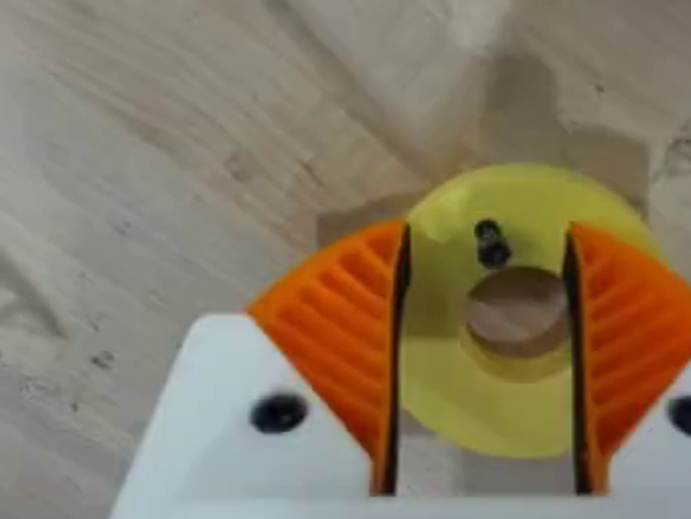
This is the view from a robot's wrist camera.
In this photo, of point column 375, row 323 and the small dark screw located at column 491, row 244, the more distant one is the small dark screw located at column 491, row 244.
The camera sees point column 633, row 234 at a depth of 7.9 in.
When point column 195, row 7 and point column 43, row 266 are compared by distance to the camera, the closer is point column 195, row 7.
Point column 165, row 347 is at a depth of 10.1 in.
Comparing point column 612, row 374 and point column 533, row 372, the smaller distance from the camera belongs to point column 612, row 374.
